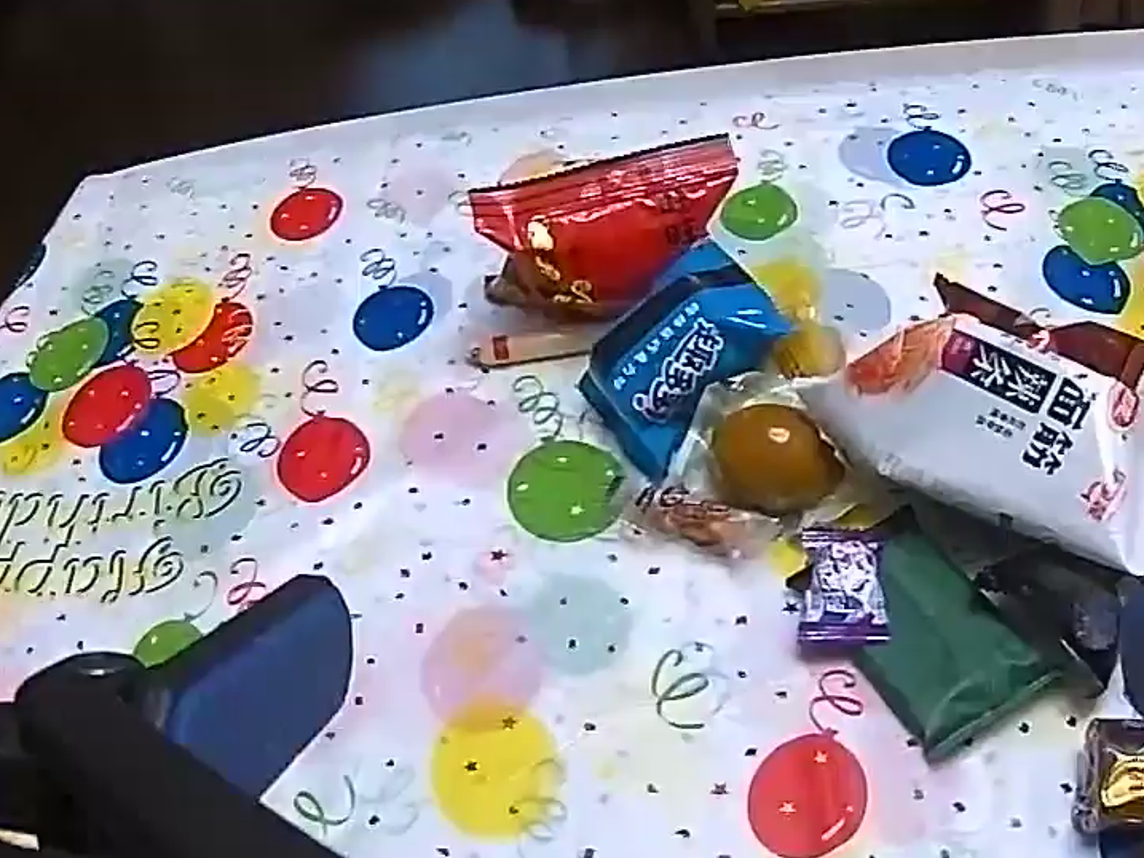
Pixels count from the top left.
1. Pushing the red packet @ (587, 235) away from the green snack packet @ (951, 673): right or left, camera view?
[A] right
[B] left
B
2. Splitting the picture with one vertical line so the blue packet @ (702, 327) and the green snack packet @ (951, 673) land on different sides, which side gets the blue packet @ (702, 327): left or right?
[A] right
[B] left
B
